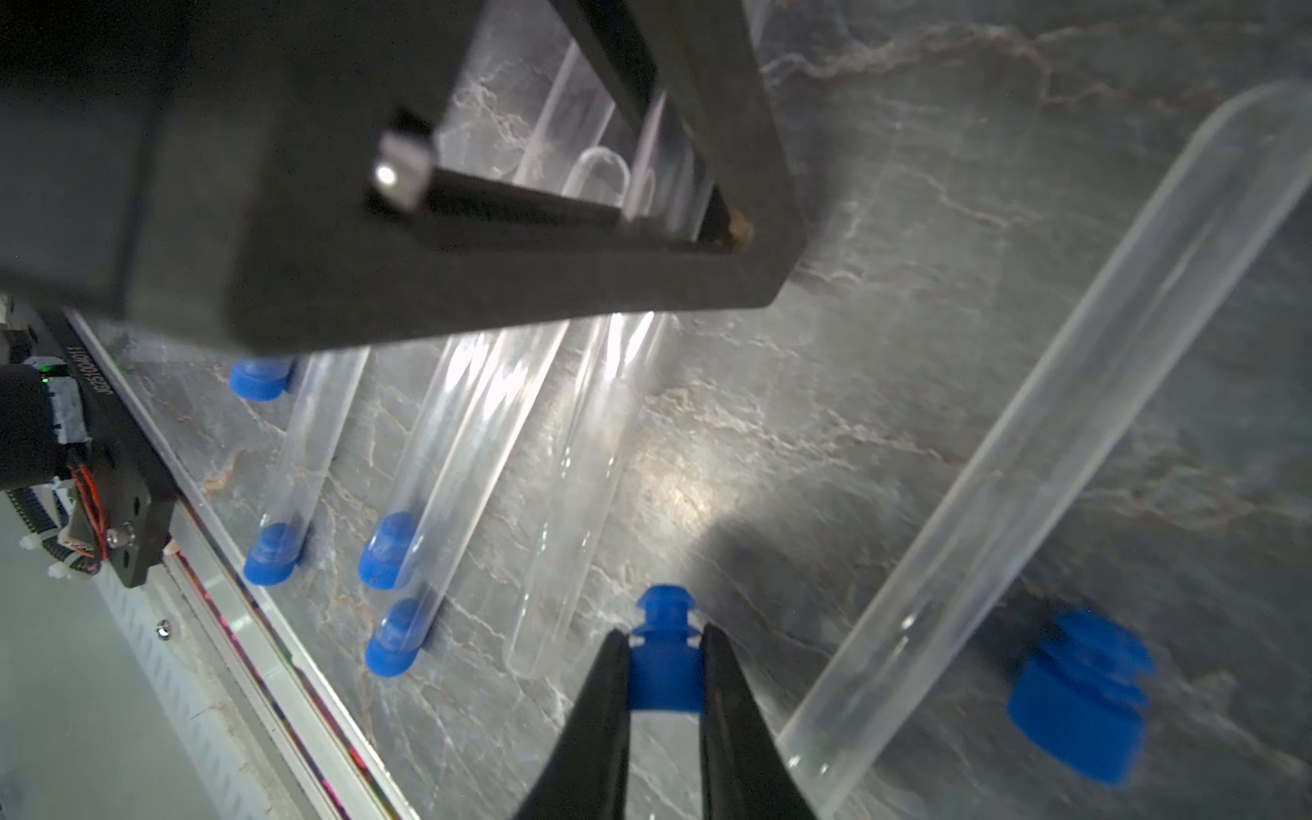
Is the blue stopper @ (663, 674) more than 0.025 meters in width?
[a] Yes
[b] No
b
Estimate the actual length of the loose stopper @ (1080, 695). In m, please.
0.022 meters
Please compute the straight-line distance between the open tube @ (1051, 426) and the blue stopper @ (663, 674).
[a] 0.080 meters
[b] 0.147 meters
a
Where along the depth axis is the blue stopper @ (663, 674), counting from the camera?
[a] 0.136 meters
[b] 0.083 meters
b
